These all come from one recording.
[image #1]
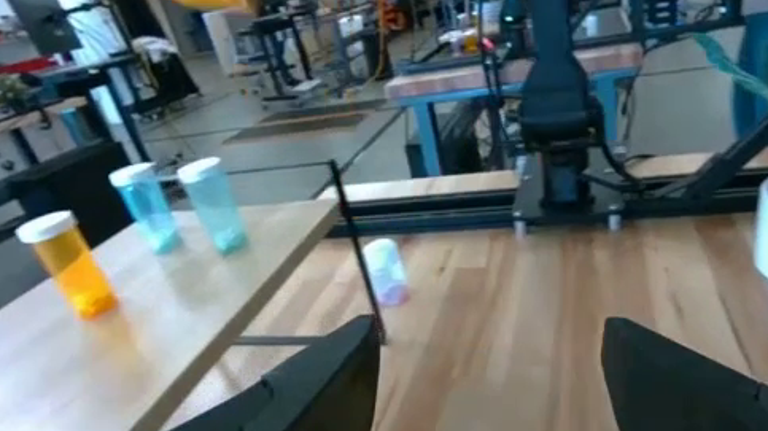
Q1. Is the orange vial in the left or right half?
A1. left

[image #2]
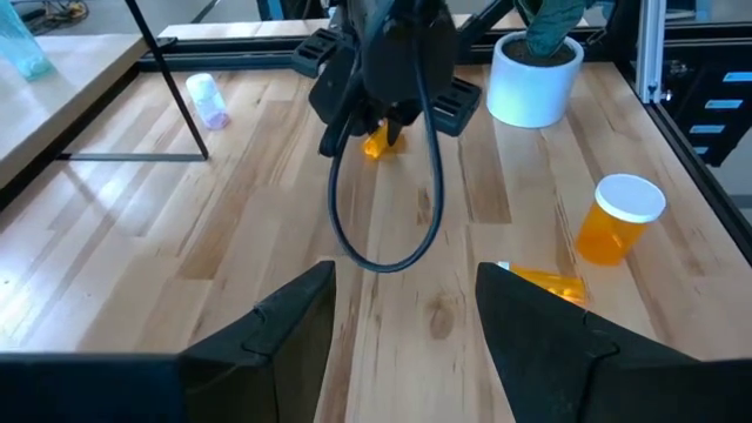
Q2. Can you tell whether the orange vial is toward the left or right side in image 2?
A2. right

